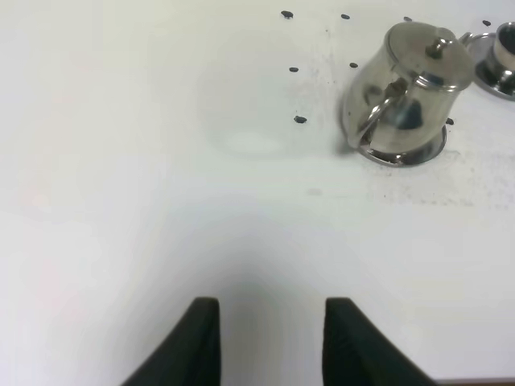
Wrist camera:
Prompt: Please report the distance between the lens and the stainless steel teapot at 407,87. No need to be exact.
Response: 36 cm

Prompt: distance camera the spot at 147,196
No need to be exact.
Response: 38 cm

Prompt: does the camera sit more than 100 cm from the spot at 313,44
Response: no

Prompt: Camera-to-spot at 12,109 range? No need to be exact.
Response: 40 cm

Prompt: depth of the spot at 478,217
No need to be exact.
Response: 41 cm

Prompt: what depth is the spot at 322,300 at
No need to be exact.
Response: 35 cm

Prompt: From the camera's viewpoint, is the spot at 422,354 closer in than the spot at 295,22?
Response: yes

